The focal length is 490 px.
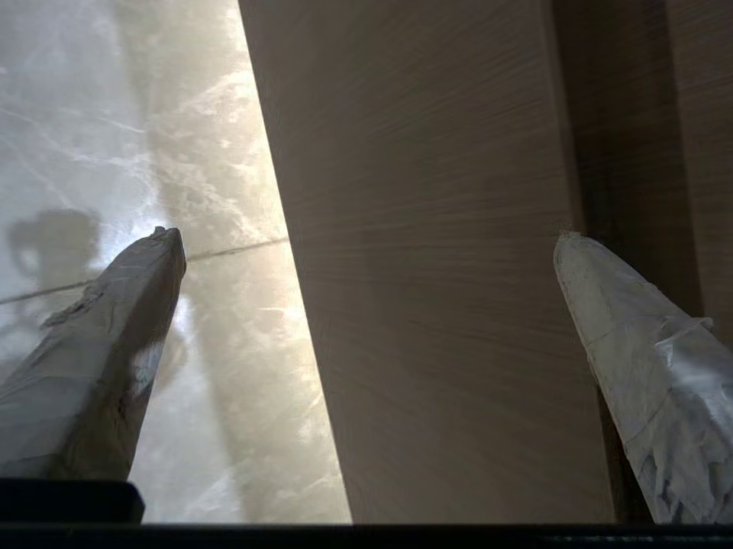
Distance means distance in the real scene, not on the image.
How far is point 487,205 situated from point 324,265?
0.148 metres

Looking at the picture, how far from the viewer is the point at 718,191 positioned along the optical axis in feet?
0.412

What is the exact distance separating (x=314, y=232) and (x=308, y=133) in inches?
2.41

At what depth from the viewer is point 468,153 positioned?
0.187m

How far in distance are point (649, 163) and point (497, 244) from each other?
5.5 centimetres

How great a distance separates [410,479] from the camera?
0.271 metres

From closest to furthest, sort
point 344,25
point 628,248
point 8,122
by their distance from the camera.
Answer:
1. point 628,248
2. point 344,25
3. point 8,122

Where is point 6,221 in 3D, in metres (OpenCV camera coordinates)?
(-0.349, -0.052, 0.454)

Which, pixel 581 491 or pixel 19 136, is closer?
pixel 581 491

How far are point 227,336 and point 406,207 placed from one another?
15.42 inches

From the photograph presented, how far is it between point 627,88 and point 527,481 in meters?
0.138

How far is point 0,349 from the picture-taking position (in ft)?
1.488

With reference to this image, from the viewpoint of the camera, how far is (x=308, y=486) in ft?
1.997

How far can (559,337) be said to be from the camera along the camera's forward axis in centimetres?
15.9

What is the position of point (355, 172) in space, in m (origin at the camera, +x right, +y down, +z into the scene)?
(-0.006, -0.052, 0.254)

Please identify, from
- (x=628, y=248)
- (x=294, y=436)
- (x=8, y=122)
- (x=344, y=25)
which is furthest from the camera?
(x=294, y=436)

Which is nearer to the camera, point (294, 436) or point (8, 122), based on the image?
point (8, 122)

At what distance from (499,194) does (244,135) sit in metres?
0.445

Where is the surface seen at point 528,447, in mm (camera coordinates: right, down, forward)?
(59, 63, 182)

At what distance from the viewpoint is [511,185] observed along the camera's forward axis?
0.174 m

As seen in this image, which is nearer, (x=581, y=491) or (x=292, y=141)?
(x=581, y=491)

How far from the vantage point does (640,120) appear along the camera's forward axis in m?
0.137

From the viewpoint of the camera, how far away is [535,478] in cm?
18.4
